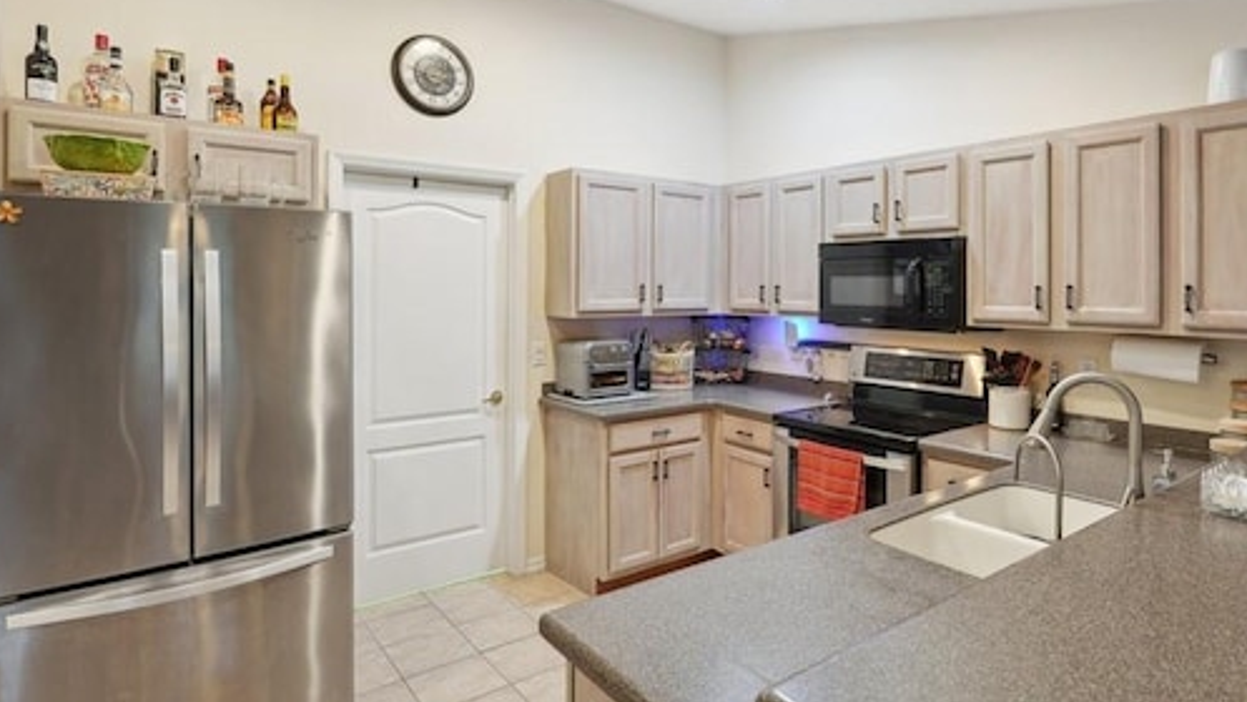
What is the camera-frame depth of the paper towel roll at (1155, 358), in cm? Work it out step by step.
Opposite edges: (1109, 353), (1202, 364)
Real span across the line of sight ≈ 36.1 cm
Span in pixels = √((1202 - 1109)² + (364 - 353)²) = 94 px
Focal length ≈ 710 px
Distance from the camera = focal length × real span / span in pixels = 710 × 36.1 / 94 = 272.7 cm
